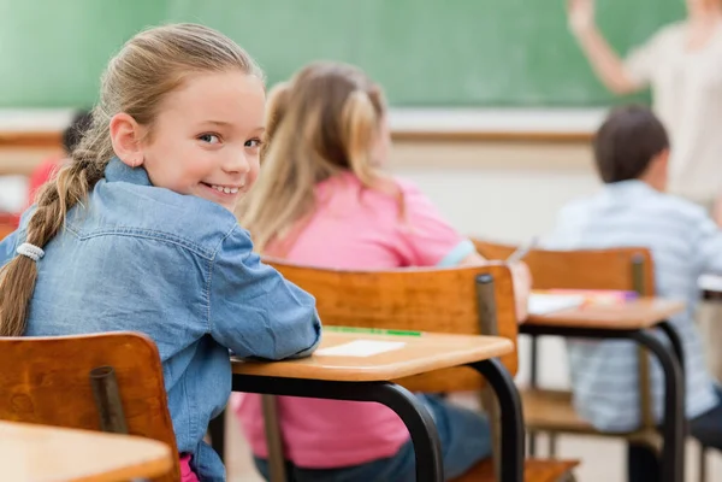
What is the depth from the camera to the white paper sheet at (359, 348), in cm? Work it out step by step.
Edge pixels: (318, 348), (400, 348)
Actual size across the view ≈ 11.0 cm
Size in the image = 400 − 318 = 82 px
Focal length ≈ 1930 px
Distance from the camera = focal length × actual size ÷ size in the image = 1930 × 11.0 ÷ 82 = 258.9 cm
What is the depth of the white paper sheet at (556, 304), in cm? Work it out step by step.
Edge pixels: (528, 302), (583, 302)
Actual size across the view ≈ 10.8 cm
Size in the image = 583 − 528 = 55 px
Distance from the camera = focal length × actual size ÷ size in the image = 1930 × 10.8 ÷ 55 = 379.0 cm
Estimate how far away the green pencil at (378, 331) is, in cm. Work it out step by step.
Edge pixels: (322, 328), (421, 334)
Actual size across the view ≈ 15.3 cm
Size in the image = √((421 − 322)² + (334 − 328)²) = 99 px
Distance from the camera = focal length × actual size ÷ size in the image = 1930 × 15.3 ÷ 99 = 298.3 cm
